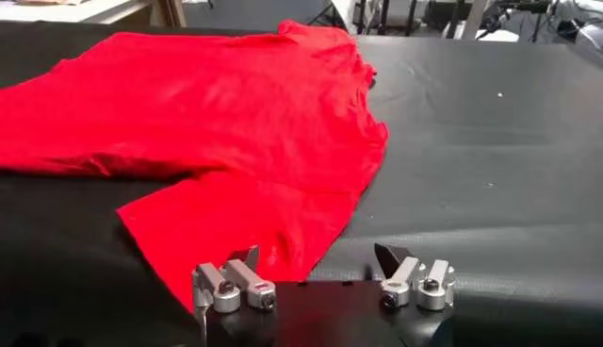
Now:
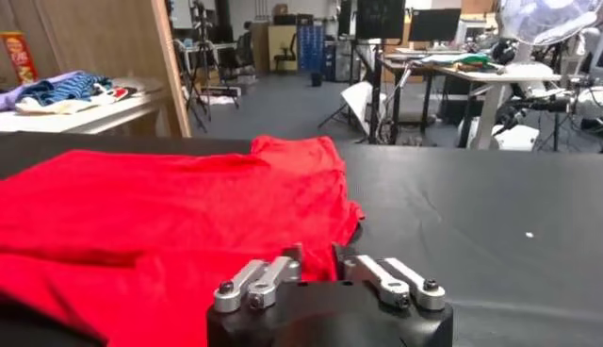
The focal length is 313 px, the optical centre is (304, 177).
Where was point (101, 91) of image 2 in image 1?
out of view
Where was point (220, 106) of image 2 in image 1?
[191, 4]
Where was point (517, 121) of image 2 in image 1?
[501, 24]
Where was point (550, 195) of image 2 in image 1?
[520, 70]
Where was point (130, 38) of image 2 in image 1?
out of view
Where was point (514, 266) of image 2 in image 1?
[490, 109]
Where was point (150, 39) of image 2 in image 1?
out of view
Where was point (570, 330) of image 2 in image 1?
[517, 135]
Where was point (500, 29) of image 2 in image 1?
out of view
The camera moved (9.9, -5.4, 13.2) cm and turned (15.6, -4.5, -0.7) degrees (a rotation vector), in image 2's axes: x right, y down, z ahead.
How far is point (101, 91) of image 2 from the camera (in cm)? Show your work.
In image 1: out of view, so can't triangulate
Depth by eye ~ 96.4 cm
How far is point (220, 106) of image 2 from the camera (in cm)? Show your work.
In image 1: (191, 4)
Lens distortion: small
Corrected for the turn = (191, 4) rotated by (-15.6, 4.5, 0.7) degrees = (229, 104)
Disparity in x = 229 - 220 = 9 px, too small to triangulate
Depth by eye ~ 430.4 cm
